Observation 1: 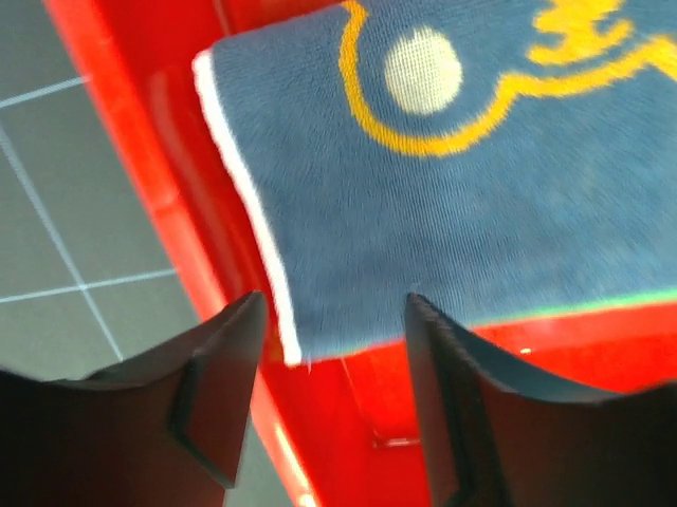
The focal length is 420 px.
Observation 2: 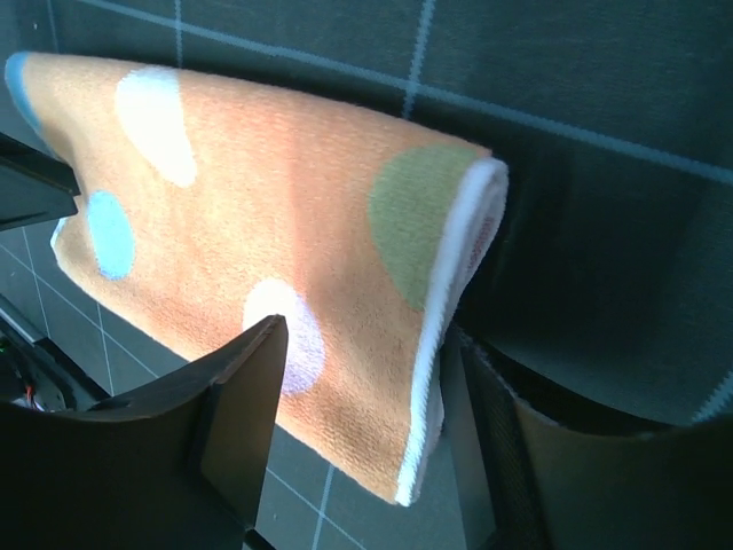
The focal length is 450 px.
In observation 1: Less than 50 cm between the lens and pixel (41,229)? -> yep
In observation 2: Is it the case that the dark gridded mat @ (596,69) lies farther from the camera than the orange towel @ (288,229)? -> nope
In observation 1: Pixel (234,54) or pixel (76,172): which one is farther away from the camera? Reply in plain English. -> Pixel (76,172) is deeper.
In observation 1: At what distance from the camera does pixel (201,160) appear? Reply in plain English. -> 14.5 cm or so.
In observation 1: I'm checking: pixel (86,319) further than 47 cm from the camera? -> nope
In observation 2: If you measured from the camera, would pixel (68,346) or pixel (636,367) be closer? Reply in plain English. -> Going with pixel (636,367).
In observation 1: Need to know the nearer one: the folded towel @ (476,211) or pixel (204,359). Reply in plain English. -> Pixel (204,359) is nearer.
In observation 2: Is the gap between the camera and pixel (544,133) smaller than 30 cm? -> yep
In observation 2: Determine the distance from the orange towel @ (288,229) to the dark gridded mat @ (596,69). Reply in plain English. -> Roughly 9.7 cm in a straight line.
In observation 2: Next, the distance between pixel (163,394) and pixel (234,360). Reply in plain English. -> My estimate is 2.3 cm.
